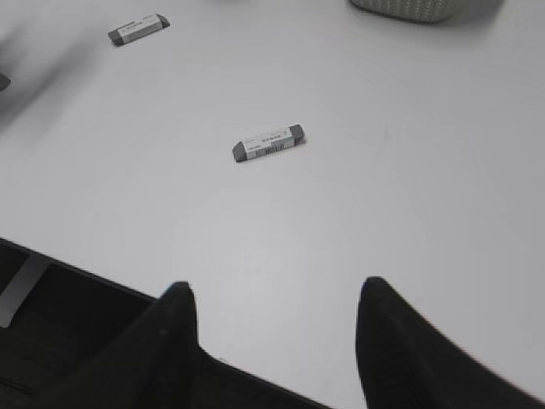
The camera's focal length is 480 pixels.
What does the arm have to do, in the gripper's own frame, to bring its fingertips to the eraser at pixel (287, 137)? right by 13 mm / down by 37 mm / forward by 309 mm
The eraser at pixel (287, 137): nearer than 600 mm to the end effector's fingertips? yes
